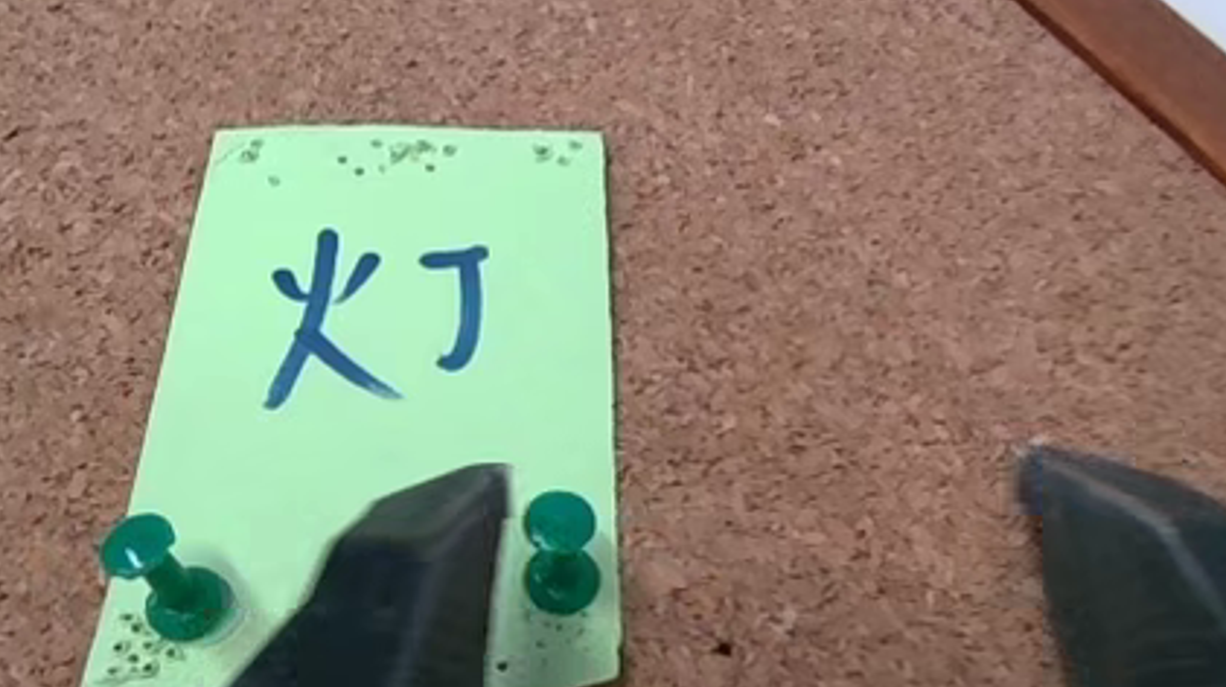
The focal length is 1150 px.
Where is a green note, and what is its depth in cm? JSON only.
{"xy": [394, 289], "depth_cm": 13.4}
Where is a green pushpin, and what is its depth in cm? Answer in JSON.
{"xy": [187, 606], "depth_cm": 10.8}
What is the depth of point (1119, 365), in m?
0.13
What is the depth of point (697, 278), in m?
0.14
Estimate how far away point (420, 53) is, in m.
0.16
